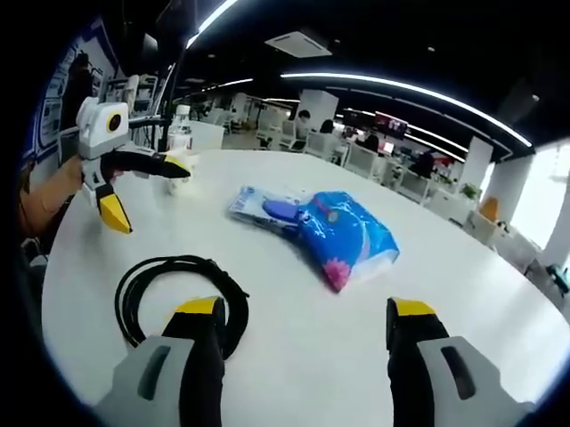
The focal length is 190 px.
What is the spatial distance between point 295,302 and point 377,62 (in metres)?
4.282

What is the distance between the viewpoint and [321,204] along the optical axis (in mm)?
276

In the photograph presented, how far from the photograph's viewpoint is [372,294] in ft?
0.761

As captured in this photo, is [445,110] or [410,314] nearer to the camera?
[410,314]

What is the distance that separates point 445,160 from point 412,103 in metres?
1.818

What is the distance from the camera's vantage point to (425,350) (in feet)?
0.156

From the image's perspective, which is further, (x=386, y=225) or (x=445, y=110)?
(x=445, y=110)

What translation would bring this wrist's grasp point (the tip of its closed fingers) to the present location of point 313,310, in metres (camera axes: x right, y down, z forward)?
(-0.001, 0.048, 0.062)

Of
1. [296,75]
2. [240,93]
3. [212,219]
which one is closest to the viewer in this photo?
[212,219]

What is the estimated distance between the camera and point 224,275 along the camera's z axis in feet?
0.604

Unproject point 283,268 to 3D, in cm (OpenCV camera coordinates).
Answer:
(-2.6, 6.8, 24.1)

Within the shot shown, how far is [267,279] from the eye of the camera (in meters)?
0.215

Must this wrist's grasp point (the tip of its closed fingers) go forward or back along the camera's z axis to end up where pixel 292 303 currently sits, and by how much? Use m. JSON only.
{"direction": "forward", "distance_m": 0.065}

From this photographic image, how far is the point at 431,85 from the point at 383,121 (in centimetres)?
152.9

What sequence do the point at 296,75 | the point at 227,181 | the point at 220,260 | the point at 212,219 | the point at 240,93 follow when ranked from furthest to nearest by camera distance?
1. the point at 240,93
2. the point at 296,75
3. the point at 227,181
4. the point at 212,219
5. the point at 220,260

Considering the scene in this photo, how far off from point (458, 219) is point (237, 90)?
21.066ft

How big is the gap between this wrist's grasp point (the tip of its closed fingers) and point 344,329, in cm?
8.7

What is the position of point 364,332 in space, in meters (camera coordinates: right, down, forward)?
(0.068, 0.128, 0.173)

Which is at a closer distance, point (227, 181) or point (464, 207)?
point (227, 181)

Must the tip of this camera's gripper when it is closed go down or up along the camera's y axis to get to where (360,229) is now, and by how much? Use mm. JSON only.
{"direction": "up", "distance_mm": 40}

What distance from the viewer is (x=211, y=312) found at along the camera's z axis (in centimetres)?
8.2

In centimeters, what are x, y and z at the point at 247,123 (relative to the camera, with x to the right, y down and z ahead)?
(-169.5, -282.2, 505.3)

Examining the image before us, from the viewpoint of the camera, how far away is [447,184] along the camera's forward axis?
412.0cm

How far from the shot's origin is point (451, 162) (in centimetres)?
394.0

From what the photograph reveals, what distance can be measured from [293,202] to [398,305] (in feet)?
1.103

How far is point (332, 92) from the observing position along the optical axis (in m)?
4.699

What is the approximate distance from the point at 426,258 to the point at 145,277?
49.5 centimetres
